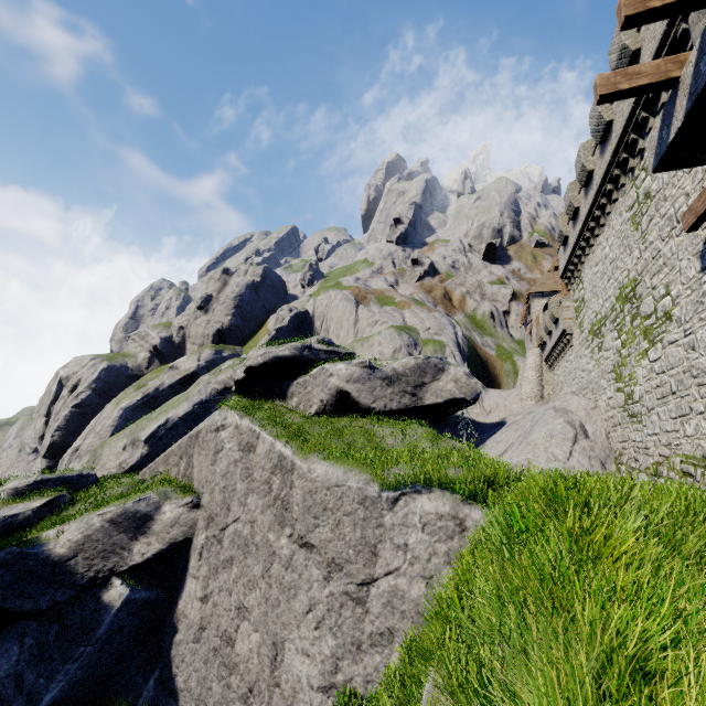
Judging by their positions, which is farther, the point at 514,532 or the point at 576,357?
the point at 576,357

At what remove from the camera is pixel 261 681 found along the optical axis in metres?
17.0

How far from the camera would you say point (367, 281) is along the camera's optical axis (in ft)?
217

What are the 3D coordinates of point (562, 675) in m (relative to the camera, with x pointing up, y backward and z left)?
(-2.81, -3.07, -1.82)

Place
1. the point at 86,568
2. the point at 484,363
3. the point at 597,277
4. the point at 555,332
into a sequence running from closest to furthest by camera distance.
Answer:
the point at 597,277, the point at 86,568, the point at 555,332, the point at 484,363

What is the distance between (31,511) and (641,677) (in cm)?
3201

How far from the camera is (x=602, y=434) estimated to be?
18812 millimetres

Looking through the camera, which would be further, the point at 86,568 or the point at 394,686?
the point at 86,568

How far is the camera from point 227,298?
65500 mm

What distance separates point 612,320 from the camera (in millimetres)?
17703

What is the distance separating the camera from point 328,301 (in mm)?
55188

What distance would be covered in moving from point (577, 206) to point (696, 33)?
572 inches

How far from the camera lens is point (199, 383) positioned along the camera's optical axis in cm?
4038

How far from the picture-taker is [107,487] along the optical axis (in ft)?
88.0

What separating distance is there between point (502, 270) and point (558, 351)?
157 ft

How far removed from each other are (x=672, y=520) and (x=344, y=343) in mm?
45287

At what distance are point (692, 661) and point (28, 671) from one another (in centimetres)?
3020

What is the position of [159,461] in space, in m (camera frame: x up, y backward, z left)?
(-8.78, -28.53, 15.65)

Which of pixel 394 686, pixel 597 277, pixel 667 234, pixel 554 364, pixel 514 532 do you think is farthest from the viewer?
pixel 554 364

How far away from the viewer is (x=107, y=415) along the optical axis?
49562mm

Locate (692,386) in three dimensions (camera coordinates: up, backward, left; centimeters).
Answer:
(-106, -1112, -1068)

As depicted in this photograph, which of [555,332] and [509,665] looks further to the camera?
[555,332]

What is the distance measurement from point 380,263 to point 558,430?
63.2 m
